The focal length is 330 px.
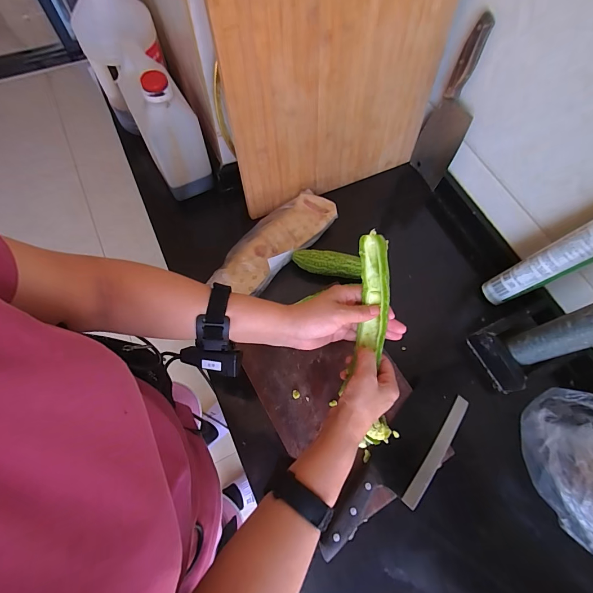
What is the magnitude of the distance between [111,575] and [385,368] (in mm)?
324

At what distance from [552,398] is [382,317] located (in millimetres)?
334

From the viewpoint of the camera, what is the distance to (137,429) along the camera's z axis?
0.740ft

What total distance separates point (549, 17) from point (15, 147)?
2198mm

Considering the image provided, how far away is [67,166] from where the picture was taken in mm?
1697

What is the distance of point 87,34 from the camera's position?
1.865 ft

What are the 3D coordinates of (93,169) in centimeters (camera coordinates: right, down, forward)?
(-102.6, -64.3, 167.3)

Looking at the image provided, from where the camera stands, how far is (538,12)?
43.4 centimetres

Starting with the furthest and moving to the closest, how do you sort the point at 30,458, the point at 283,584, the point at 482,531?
the point at 482,531, the point at 283,584, the point at 30,458

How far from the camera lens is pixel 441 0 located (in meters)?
0.49

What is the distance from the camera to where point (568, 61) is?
1.385 ft

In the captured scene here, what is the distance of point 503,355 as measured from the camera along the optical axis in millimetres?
530

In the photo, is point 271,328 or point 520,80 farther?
point 520,80

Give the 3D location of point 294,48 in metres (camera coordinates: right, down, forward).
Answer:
(-0.002, -0.339, 0.453)

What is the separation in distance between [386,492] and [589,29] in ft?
2.08

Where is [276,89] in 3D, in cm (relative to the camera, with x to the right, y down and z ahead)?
(-2.8, -30.3, 48.4)

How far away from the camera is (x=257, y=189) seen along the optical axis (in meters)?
0.61

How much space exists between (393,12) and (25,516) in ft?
2.18

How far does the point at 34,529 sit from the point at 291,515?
0.688 ft

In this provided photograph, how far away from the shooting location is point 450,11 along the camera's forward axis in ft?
1.68

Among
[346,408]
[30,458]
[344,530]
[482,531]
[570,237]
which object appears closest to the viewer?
[30,458]

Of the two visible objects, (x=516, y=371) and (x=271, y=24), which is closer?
(x=271, y=24)

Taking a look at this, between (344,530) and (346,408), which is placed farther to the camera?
(344,530)
